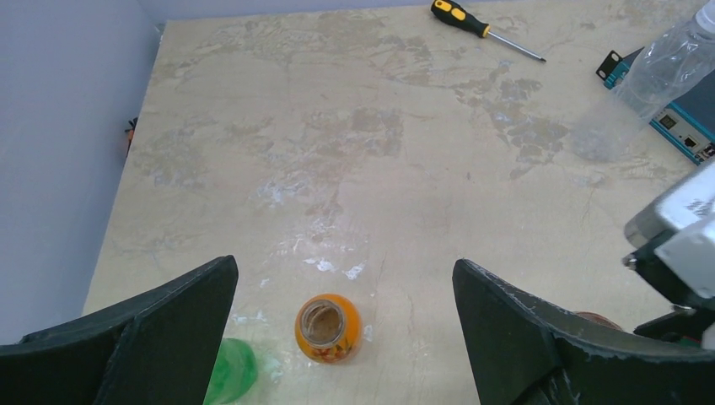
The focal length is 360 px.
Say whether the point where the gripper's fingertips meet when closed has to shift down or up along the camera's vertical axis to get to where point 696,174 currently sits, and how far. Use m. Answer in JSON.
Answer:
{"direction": "up", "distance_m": 0.035}

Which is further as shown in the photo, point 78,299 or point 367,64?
point 367,64

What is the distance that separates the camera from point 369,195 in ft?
1.546

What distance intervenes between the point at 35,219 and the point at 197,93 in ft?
0.884

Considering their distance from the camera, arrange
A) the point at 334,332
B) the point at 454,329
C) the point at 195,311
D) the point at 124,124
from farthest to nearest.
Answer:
the point at 124,124, the point at 454,329, the point at 334,332, the point at 195,311

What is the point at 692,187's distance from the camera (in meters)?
0.123

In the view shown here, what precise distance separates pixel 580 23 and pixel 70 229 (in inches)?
31.15

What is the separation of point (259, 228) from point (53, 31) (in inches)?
13.45

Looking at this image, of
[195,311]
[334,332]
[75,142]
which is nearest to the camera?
[195,311]

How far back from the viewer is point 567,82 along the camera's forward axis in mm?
529

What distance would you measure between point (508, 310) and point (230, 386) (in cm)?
29.8

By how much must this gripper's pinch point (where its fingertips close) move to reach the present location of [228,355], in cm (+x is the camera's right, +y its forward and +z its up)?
(-10.8, 16.2, -10.5)

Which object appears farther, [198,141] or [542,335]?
[198,141]

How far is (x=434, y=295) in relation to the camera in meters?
0.415

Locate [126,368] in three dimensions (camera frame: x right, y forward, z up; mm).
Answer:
(-52, 79, -36)

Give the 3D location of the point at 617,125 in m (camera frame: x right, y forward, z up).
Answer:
(0.294, 0.414, 0.090)

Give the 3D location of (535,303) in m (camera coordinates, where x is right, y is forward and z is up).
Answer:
(0.046, 0.096, -0.026)

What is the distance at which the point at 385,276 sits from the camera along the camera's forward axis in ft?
1.401

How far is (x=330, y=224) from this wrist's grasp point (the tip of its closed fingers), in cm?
31.1

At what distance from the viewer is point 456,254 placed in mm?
433

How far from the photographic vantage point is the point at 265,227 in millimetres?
461

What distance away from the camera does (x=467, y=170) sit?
0.478 m

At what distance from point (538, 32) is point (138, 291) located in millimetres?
681

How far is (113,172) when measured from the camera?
52.1 cm

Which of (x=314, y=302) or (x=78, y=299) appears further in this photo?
(x=78, y=299)

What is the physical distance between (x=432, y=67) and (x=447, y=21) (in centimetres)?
9.5

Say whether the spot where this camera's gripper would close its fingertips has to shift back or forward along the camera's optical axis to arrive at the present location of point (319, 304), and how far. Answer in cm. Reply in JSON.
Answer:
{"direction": "forward", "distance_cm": 15.9}
